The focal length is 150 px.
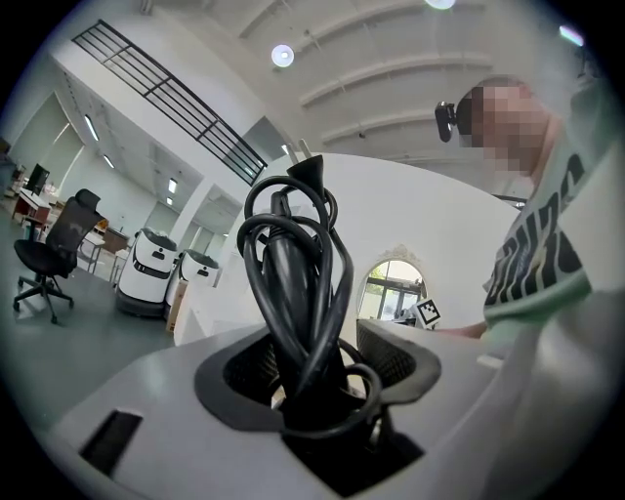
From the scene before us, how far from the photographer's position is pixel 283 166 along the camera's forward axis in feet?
9.032

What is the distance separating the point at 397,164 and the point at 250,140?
470.0 centimetres

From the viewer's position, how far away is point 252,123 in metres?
2.996

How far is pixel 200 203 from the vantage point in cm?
225.2

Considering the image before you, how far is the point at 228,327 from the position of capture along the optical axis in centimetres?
86.9

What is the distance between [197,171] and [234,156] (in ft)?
3.532

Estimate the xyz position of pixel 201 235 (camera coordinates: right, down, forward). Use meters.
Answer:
(-5.852, -0.660, 6.531)

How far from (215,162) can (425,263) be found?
140.28 inches

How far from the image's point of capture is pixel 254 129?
3.704 metres

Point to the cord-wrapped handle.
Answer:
(292, 313)

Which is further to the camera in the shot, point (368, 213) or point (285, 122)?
point (285, 122)

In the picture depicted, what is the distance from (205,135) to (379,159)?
3.291 meters

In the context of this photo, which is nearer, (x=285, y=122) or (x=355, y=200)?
(x=355, y=200)

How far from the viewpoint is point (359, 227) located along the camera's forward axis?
1.236 metres

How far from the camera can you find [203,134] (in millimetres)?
2092

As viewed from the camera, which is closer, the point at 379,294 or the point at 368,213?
the point at 379,294

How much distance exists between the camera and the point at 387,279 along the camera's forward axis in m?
0.954

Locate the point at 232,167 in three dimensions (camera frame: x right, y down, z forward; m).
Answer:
(-1.883, -1.866, 2.888)
